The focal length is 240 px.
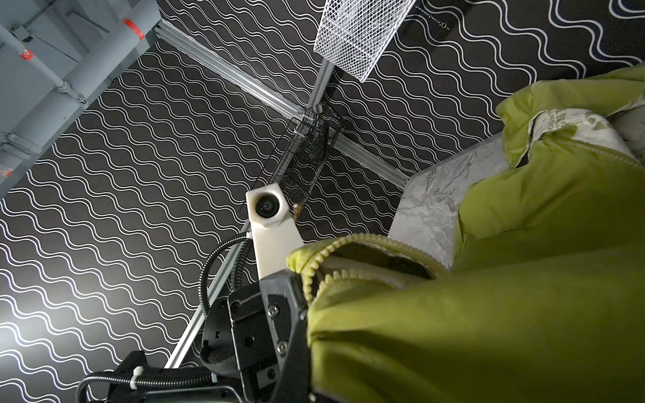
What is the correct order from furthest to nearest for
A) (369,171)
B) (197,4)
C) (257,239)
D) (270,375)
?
(369,171) → (197,4) → (257,239) → (270,375)

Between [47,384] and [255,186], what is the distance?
635mm

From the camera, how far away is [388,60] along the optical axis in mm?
539

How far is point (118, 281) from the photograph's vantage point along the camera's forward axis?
23.04 inches

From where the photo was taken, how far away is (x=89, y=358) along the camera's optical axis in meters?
0.542

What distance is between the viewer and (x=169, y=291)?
0.614 meters

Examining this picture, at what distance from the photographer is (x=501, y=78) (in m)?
0.460

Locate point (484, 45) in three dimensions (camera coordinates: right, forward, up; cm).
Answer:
(28.4, 43.1, 25.9)

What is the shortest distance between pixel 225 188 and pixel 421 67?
59.0 cm

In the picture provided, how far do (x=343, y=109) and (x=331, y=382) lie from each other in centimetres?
73.5

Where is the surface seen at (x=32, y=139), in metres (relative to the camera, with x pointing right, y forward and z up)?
(-2.077, 1.591, 0.416)

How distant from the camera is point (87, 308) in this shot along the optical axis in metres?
0.557

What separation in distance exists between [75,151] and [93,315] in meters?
0.405

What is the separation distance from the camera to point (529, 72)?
432 mm

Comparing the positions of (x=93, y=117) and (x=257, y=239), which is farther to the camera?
(x=93, y=117)

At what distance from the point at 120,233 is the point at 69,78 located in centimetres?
202.6

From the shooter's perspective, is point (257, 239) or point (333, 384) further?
point (257, 239)

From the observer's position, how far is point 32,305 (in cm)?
52.6

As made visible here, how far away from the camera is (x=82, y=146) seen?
0.615 meters

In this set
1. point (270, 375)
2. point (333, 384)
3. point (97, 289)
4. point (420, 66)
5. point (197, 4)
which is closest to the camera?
point (333, 384)

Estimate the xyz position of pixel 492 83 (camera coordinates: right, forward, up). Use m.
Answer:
(0.328, 0.475, 0.216)

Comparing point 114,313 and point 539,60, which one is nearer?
point 539,60

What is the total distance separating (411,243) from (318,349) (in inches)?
23.03
